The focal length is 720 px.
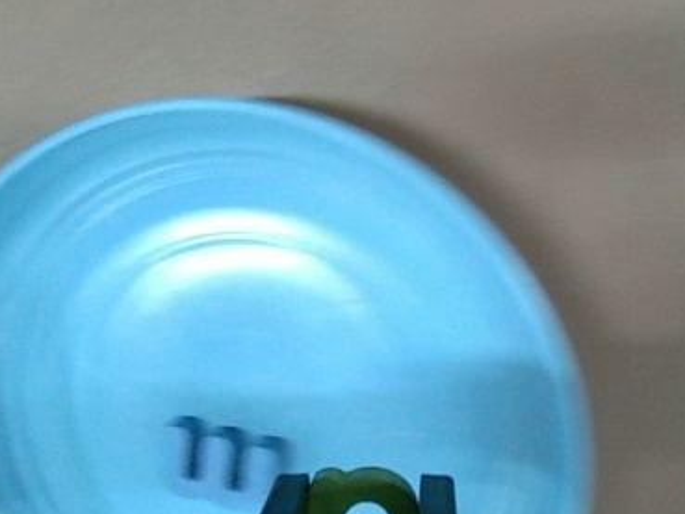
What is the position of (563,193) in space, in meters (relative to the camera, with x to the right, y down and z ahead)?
(0.061, -0.017, 0.193)

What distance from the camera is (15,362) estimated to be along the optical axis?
9.02 inches

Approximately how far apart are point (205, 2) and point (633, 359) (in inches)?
6.18

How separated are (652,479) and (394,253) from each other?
10.2cm

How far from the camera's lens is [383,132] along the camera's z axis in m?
0.201

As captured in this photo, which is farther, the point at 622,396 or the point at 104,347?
the point at 104,347

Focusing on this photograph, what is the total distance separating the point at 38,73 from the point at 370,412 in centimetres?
14.1

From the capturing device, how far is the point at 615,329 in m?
0.196

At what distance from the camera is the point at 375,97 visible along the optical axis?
0.657ft

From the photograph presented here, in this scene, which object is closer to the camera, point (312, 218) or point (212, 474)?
point (312, 218)

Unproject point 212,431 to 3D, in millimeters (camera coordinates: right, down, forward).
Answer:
(-39, 54, 224)

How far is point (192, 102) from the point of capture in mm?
186

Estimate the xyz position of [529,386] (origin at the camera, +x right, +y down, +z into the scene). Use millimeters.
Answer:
(50, 35, 187)

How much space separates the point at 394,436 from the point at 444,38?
0.114 metres

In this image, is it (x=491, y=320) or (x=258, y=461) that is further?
(x=258, y=461)

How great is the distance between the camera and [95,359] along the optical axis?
22.8 cm

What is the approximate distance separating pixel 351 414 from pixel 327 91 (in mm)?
94

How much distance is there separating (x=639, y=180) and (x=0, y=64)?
189 mm

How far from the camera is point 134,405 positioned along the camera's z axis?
0.229m

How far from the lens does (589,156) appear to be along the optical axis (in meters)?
0.190

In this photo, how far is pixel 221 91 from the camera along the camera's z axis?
211mm
